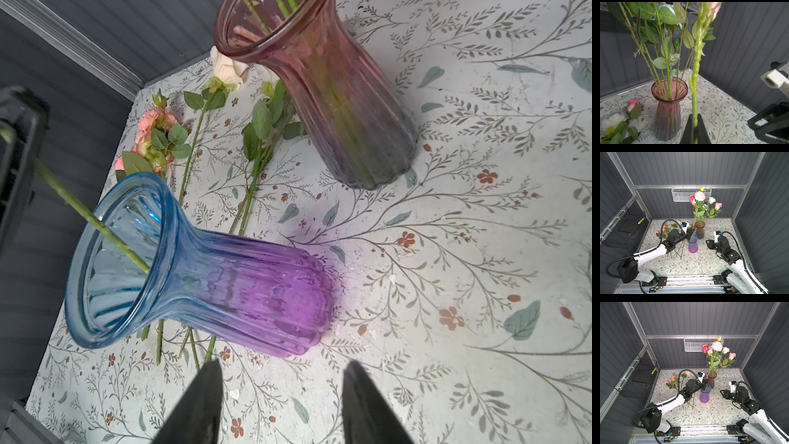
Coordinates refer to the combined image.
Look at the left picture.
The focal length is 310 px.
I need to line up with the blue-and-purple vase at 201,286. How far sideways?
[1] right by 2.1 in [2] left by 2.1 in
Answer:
[2] left by 2.1 in
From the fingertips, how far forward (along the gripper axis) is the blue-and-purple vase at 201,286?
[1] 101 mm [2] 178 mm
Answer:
[1] 101 mm
